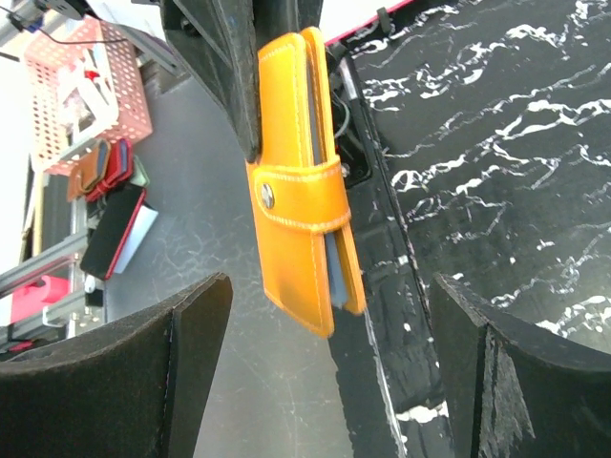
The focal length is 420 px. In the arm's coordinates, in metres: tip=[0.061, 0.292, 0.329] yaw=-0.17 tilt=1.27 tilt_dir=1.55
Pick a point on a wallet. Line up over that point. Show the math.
Wallet: at (302, 214)
Spot straight below the gripper: (327, 282)
Error right in the picture ~ 0.000 m
Error up in the picture ~ 0.019 m
Picture right, in the arm's axes = (cos(yaw), sin(yaw)) = (cos(-0.17), sin(-0.17)) = (0.986, -0.169)
Picture up, in the arm's axes = (-sin(yaw), cos(yaw)) = (0.169, 0.986)
Move = error right * picture right + error up * picture up = 0.000 * (0.986, -0.169) + 0.019 * (0.169, 0.986) = (0.003, 0.019) m
Target = tip + move = (0.061, 0.292) + (0.003, 0.019) = (0.064, 0.311) m
Distance to move = sqrt(0.003**2 + 0.019**2) = 0.019 m
Lined up already (within 0.02 m)? 0.019 < 0.02, so yes
